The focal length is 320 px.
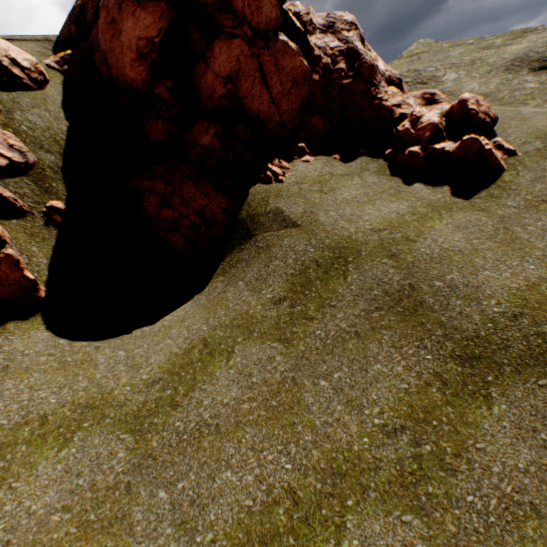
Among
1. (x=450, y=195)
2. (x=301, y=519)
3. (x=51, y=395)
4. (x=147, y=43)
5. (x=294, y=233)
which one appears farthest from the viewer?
(x=147, y=43)

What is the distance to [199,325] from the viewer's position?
708 centimetres

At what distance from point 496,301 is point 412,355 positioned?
1913 millimetres

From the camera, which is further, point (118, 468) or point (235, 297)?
point (235, 297)

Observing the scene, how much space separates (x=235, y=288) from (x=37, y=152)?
23.2ft

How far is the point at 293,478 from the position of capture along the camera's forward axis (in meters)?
4.67

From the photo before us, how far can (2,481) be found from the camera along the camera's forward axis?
4889 millimetres

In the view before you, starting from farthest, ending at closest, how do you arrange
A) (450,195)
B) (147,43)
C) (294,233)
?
1. (147,43)
2. (450,195)
3. (294,233)

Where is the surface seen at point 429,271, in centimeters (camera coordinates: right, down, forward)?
(320, -4, 653)

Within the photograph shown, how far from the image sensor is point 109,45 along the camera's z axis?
1054cm

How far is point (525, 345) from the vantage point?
533 cm

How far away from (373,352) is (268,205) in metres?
5.02

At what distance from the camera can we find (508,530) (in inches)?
157

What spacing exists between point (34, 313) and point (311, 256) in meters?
6.61

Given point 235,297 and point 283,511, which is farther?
point 235,297

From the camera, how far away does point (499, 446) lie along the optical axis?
4.58 meters

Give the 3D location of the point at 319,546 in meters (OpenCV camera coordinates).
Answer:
(0.59, 3.51, 4.09)

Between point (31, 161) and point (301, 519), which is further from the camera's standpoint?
point (31, 161)

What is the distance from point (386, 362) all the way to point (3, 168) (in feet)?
34.0

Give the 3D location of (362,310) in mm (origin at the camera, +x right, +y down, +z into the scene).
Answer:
(1798, 749, 6435)

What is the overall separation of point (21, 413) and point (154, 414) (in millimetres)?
2365

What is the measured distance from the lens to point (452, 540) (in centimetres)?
401

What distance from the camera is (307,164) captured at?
1082 centimetres
